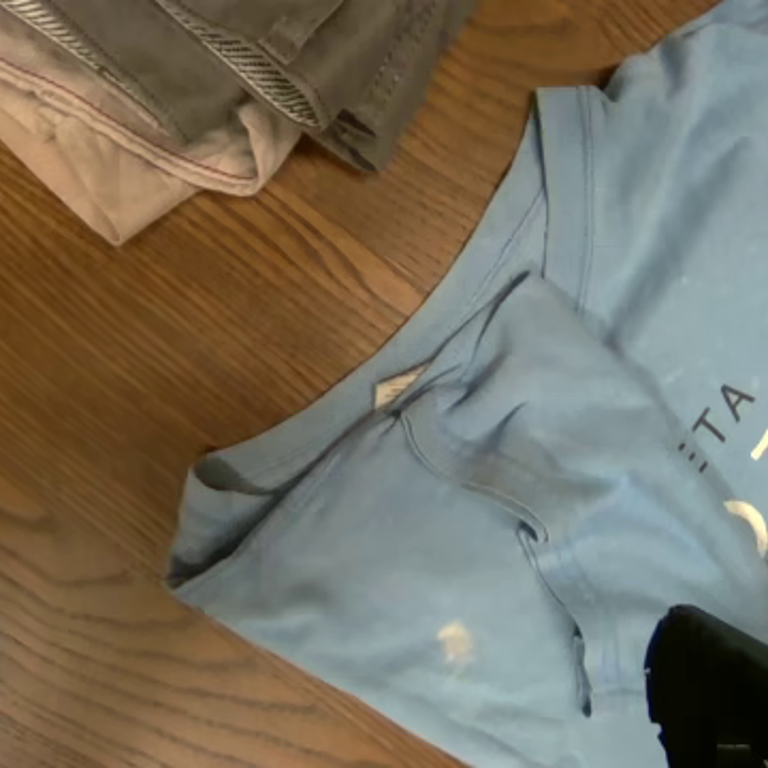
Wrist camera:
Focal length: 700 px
How do I reposition the tool tip sideways and up or down so it's aimed at the beige garment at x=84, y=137? (Unit: cm)
left by 8.7cm, up by 4.3cm
Tell me the sideways offset of the blue T-shirt at x=673, y=414 relative to the end effector. (Unit: cm)
right by 14.0cm
How far ahead along the tool axis is the beige garment from the TCP? (Unit: cm)
19.1cm
How far forward must the end effector still travel before its fingertips draw level with the blue T-shirt at x=673, y=414? (Unit: cm)
17.5cm
